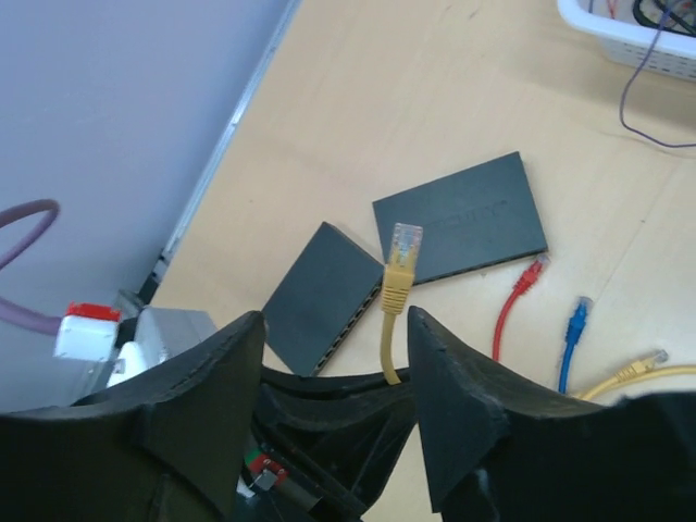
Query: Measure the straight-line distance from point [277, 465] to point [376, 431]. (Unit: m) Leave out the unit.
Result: 0.068
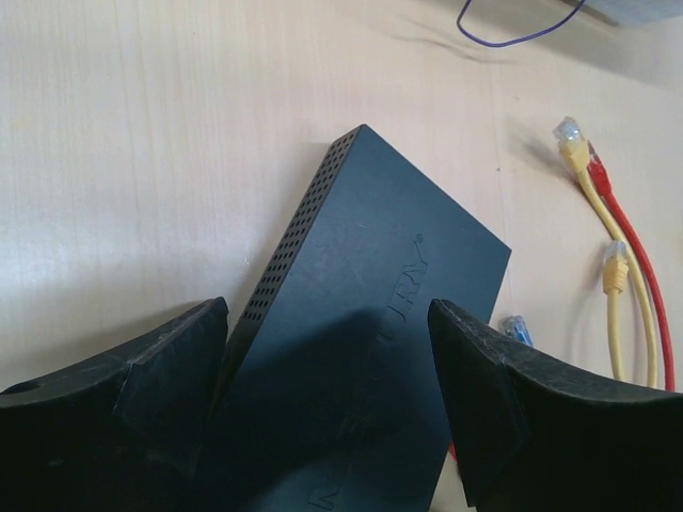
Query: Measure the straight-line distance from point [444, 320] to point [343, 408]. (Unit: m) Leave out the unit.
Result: 0.051
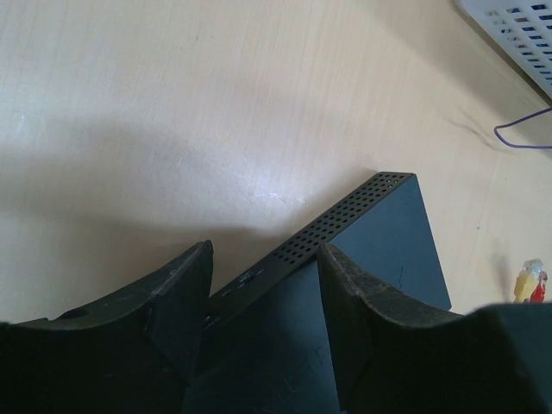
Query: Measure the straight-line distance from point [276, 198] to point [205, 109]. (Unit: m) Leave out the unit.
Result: 0.053
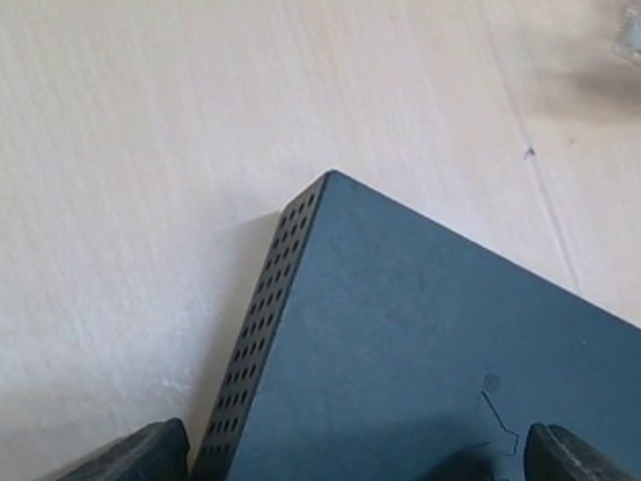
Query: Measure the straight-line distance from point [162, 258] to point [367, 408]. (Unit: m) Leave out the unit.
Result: 0.052
